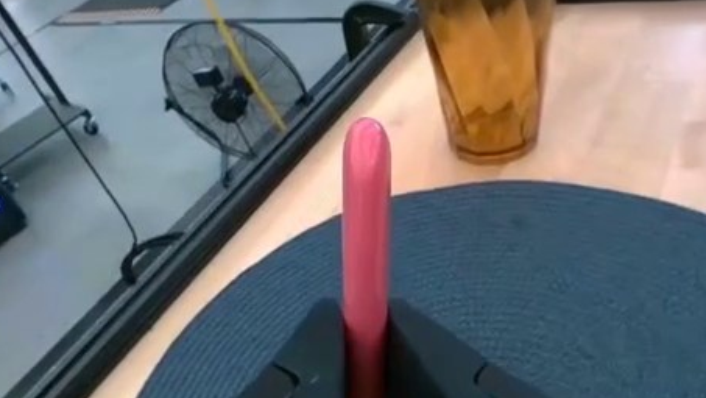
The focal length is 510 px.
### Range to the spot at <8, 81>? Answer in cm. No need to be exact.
335 cm

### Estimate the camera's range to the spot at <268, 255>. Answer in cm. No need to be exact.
34 cm

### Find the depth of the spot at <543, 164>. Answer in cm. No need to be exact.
36 cm

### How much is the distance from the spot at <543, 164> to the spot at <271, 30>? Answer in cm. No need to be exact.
292 cm

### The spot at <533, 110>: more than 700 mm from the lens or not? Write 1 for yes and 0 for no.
0

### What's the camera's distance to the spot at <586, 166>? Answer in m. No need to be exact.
0.35 m

